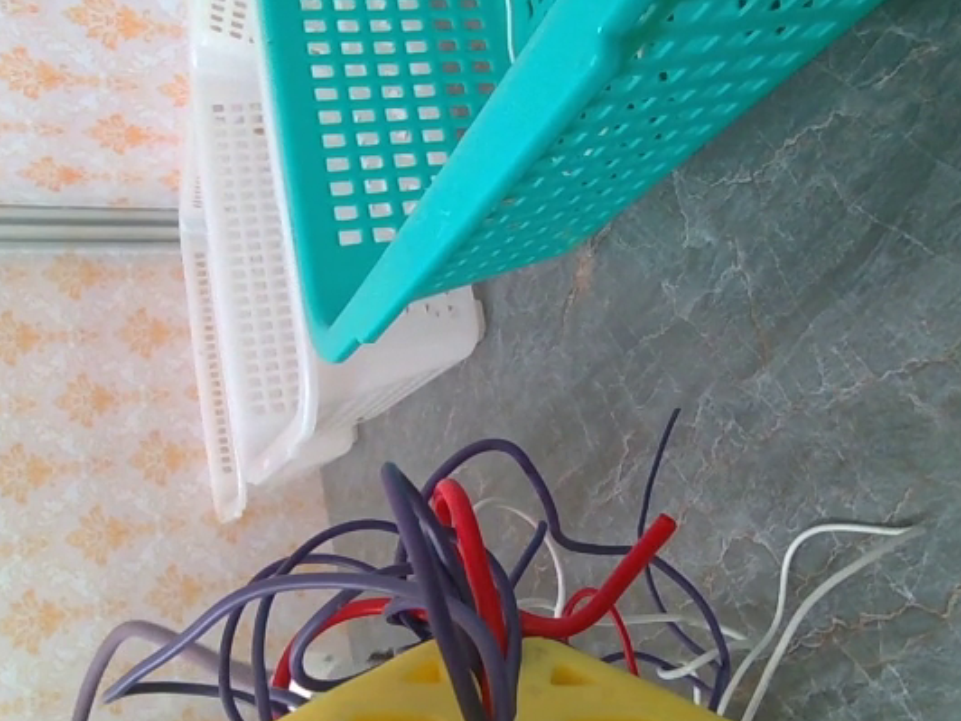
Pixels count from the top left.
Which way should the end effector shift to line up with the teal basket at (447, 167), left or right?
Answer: That's left.
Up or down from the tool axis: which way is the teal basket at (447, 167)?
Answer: Shift up.
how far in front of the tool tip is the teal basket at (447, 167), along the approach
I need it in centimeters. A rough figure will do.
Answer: 9 centimeters forward.
